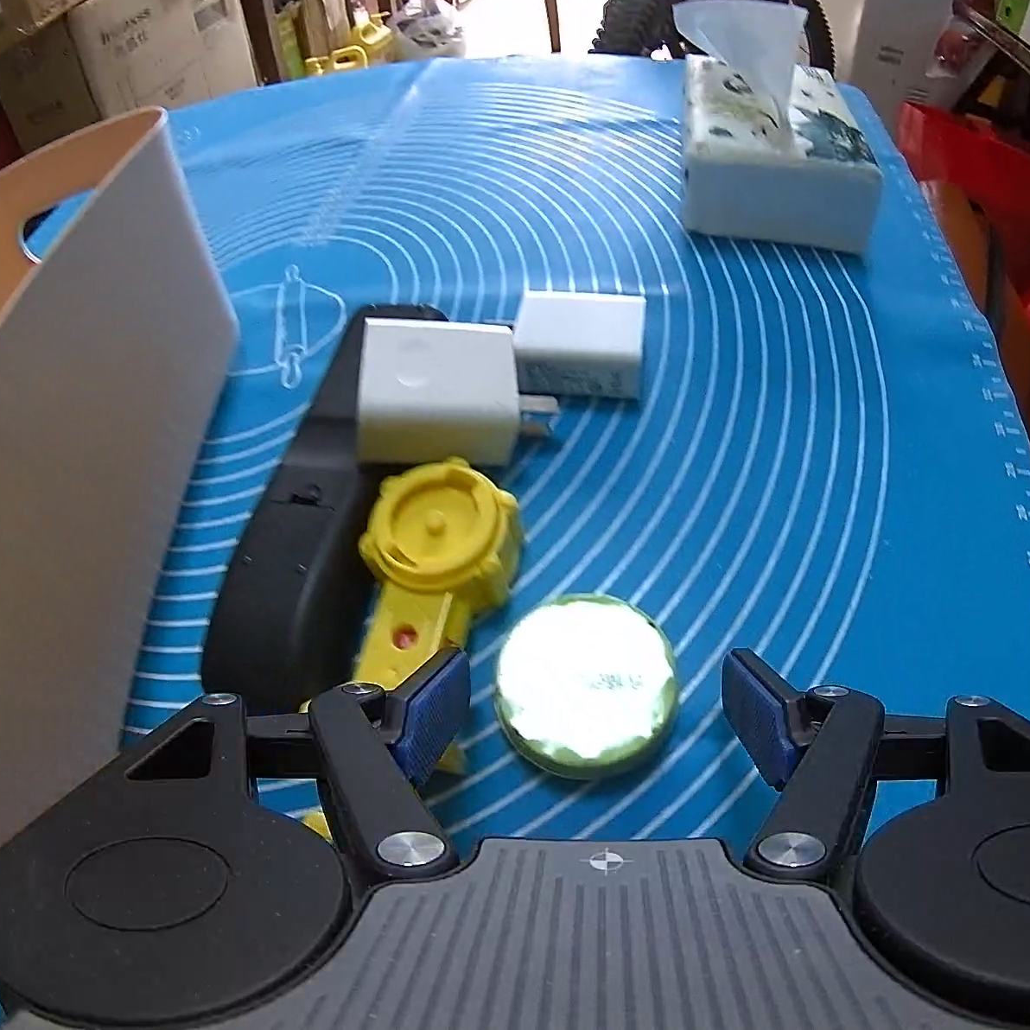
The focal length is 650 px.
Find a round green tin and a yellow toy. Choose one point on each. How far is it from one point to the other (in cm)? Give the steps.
Round green tin: pixel (588, 684), depth ≈ 15.4 cm
Yellow toy: pixel (435, 556), depth ≈ 17.2 cm
Gap in the image plane ≈ 5.2 cm
Depth gap = 17.2 - 15.4 = 1.8 cm
Total distance = √(gap in the image plane² + depth gap²) = √(5.2² + 1.8²) = 5.5 cm
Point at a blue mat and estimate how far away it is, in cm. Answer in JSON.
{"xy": [782, 443], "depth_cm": 22.0}
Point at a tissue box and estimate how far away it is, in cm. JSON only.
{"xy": [772, 158], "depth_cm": 23.9}
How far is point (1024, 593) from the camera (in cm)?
18.8
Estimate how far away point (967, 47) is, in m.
0.757
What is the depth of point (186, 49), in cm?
66.5
